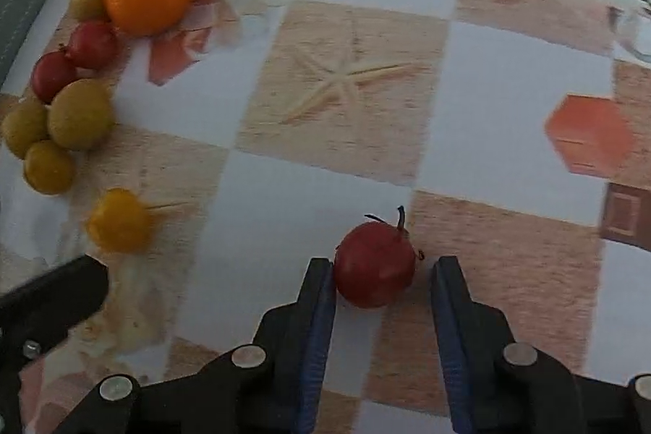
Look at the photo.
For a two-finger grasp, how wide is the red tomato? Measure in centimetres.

Close to 2.2 centimetres.

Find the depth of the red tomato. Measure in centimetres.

11.1 centimetres, roughly.

